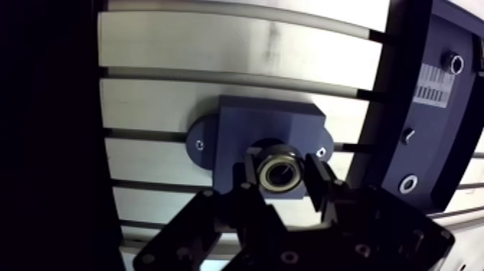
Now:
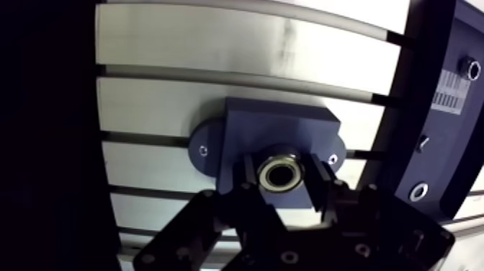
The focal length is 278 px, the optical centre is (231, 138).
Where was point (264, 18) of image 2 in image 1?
[250, 21]
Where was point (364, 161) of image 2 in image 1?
[352, 154]
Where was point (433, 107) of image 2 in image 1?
[418, 100]
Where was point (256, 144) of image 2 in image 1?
[246, 137]
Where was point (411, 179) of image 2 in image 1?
[400, 172]
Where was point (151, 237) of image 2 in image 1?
[153, 230]
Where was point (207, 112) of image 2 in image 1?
[201, 109]
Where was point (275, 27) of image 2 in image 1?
[261, 29]
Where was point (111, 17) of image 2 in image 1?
[112, 24]
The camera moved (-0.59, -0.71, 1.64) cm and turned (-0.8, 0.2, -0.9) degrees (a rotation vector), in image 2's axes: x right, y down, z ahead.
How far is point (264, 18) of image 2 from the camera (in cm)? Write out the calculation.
Match in image 1: (250, 21)
Lens distortion: too large to triangulate
Depth by eye ≈ 16.0 cm
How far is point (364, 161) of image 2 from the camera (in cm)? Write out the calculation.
Match in image 1: (352, 154)
Lens distortion: too large to triangulate
Depth by eye ≈ 21.8 cm
